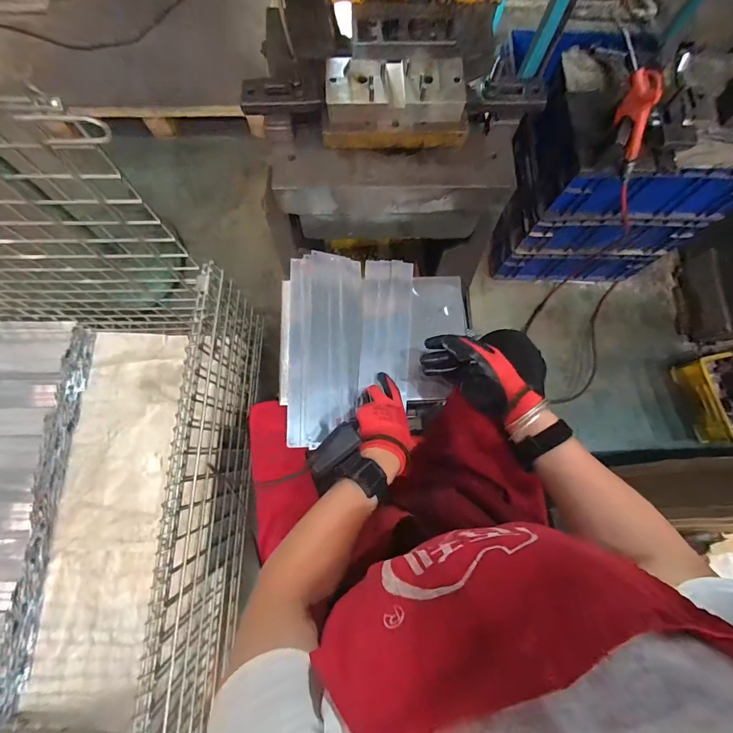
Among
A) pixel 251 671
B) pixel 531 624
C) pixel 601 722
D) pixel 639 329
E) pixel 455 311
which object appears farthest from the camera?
pixel 639 329

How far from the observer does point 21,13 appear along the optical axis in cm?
125.5

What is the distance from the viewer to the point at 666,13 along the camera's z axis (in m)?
1.241

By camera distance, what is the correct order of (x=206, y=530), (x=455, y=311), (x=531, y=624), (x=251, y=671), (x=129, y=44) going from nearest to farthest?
(x=531, y=624), (x=251, y=671), (x=455, y=311), (x=206, y=530), (x=129, y=44)

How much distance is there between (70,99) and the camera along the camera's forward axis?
1127 mm

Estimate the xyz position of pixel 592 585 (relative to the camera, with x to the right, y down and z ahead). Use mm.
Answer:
(140, 136, 224)

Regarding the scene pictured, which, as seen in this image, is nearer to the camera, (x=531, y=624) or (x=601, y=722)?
(x=601, y=722)

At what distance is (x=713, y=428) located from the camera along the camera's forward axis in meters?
1.065

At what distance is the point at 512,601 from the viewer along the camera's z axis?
0.753 ft

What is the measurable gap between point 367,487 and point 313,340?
0.280 metres

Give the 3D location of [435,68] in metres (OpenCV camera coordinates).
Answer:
(0.092, -0.400, 0.484)

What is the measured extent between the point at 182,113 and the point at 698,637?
1.647 metres

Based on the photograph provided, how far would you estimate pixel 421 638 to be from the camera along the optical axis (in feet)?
0.730

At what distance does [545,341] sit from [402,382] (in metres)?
0.936

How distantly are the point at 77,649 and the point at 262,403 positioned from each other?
797 millimetres

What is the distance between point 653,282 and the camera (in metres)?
1.300

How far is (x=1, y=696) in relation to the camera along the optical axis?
2.525 feet

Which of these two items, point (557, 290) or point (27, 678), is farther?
point (557, 290)

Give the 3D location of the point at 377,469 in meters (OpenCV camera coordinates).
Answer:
(0.013, 0.122, 0.430)

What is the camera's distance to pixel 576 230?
3.256 ft

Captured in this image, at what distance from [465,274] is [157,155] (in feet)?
3.835

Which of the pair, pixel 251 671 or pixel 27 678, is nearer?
pixel 251 671

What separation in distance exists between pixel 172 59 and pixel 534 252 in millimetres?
1265
